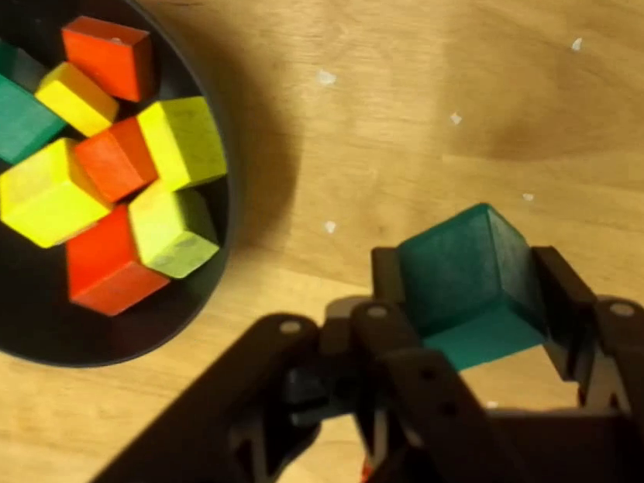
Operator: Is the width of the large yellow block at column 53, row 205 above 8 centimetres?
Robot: No
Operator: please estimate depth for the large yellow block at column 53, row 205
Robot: 26.2 centimetres
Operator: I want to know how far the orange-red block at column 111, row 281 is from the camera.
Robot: 26.8 centimetres
